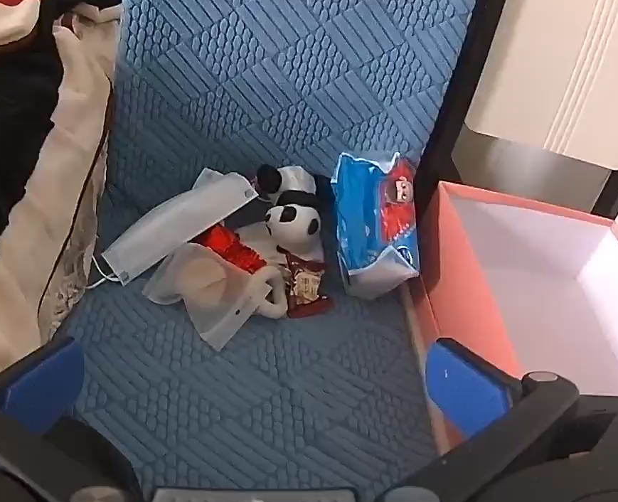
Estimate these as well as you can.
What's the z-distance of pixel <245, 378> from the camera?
48.1 cm

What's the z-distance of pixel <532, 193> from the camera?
115.3 cm

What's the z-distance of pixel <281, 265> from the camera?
57.3 cm

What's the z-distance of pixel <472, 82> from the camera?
55.0 cm

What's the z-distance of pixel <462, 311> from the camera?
51.6 cm

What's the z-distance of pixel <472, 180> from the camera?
145.3 cm

